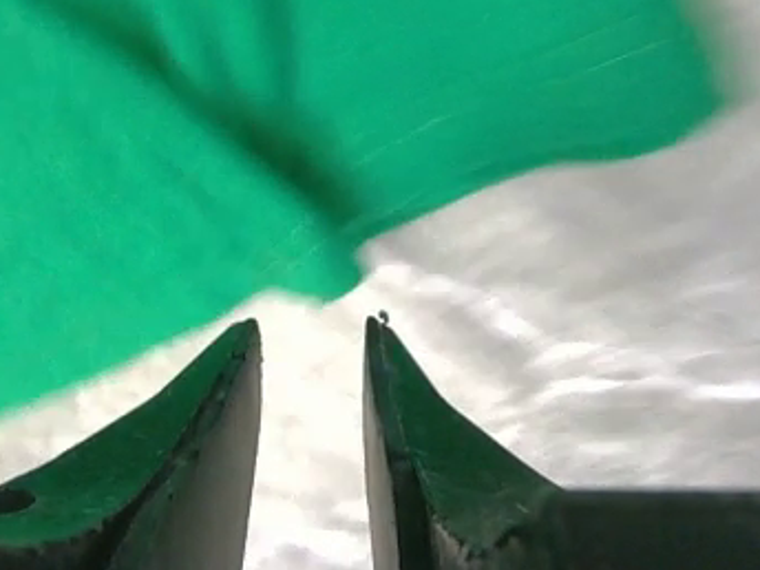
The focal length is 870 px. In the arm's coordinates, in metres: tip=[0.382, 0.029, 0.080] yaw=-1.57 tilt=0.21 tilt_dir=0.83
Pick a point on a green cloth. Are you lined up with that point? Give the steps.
Green cloth: at (49, 29)
Going straight down, the gripper lands at: (363, 127)
Error right in the image: about -0.071 m
Error up in the image: about 0.019 m
Image right, in the arm's axes = (cos(yaw), sin(yaw)) = (cos(-1.57), sin(-1.57)) = (0.001, -1.000)
Image up, in the arm's axes = (-sin(yaw), cos(yaw)) = (1.000, 0.001)
Move = error right * image right + error up * image up = -0.071 * (0.001, -1.000) + 0.019 * (1.000, 0.001) = (0.019, 0.071) m
New position = tip + move = (0.382, 0.029) + (0.019, 0.071) = (0.401, 0.100) m
Distance to move = sqrt(0.019^2 + 0.071^2) = 0.073 m
Lined up (within 0.02 m)? 0.073 >= 0.02, so no
